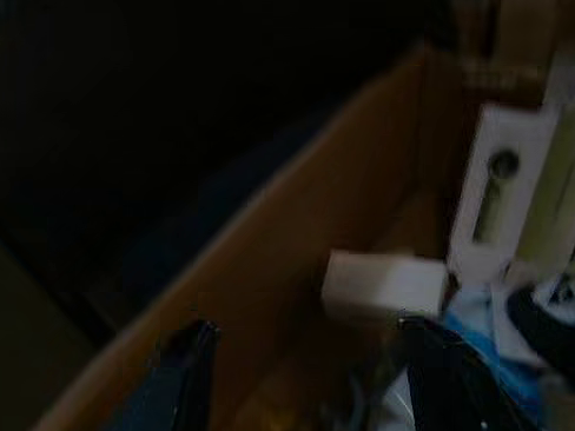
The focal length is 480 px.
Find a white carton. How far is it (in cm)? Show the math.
Location: (385, 286)
Opposite edges: (323, 283), (446, 291)
Size in the image = √((446 − 323)² + (291 − 283)²) = 123 px
Physical size ≈ 9.2 cm
Distance = focal length × physical size / size in the image = 480 × 9.2 / 123 = 35.9 cm
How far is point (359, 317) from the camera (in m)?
0.387
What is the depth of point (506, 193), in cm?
35.3
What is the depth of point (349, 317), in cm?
39.2
